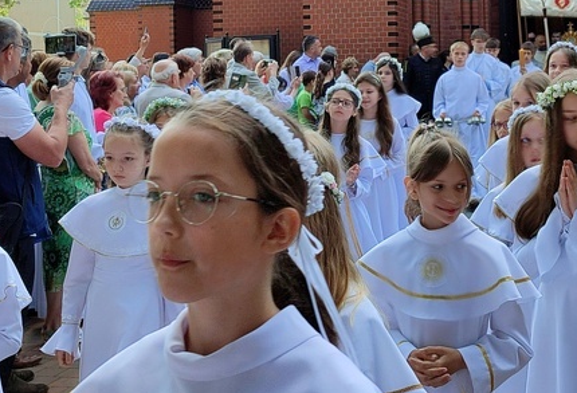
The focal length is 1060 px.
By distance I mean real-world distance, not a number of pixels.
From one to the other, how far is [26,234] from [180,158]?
4.70 metres

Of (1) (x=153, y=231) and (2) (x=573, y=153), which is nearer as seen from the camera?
(1) (x=153, y=231)

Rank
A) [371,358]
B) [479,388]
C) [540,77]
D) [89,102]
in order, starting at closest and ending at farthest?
[371,358]
[479,388]
[540,77]
[89,102]

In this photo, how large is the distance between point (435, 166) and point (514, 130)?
1.67m

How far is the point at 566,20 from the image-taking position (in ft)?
69.0

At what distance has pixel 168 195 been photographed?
1.92m

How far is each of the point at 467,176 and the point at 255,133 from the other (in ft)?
6.94

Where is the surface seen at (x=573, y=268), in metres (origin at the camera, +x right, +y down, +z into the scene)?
(1.19, 0.30, 4.50)

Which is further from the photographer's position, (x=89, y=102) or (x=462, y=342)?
(x=89, y=102)

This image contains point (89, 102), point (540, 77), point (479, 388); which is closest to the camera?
point (479, 388)

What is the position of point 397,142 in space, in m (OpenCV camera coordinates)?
(0.92, -0.45, 8.98)

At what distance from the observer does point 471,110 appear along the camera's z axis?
47.6 ft

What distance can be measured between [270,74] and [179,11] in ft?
35.1

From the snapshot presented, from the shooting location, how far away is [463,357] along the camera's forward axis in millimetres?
3751

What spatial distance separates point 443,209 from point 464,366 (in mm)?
592

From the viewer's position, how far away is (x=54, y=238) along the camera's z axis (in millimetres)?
7853

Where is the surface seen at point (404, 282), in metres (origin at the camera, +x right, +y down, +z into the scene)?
(0.43, 0.31, 3.95)

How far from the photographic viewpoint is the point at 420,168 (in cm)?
399

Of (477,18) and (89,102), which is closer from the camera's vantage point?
(89,102)

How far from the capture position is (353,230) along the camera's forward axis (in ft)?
23.5

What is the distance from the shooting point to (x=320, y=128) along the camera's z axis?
7797 mm

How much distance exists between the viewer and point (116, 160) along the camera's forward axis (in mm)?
5262

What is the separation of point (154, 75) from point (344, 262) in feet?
19.4
